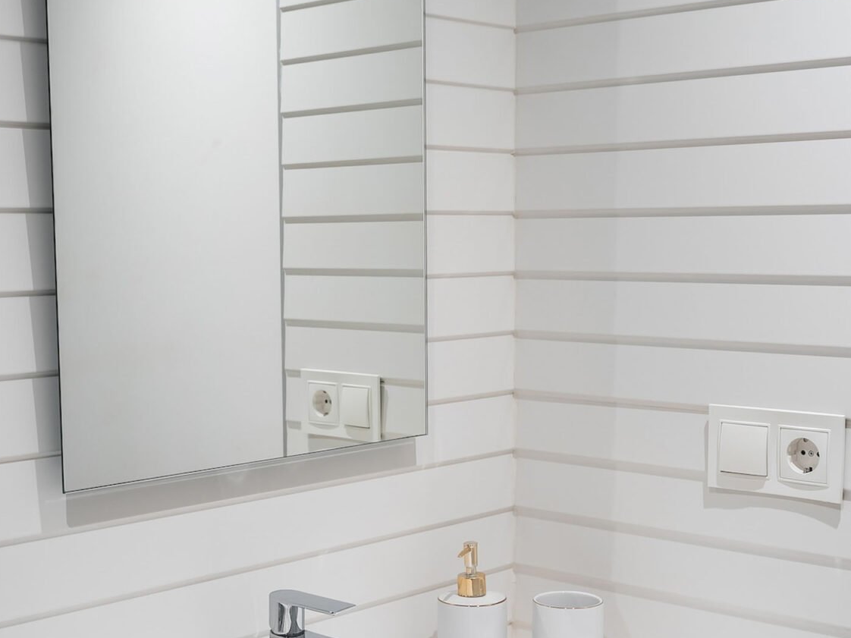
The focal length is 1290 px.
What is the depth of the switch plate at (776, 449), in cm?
152.7
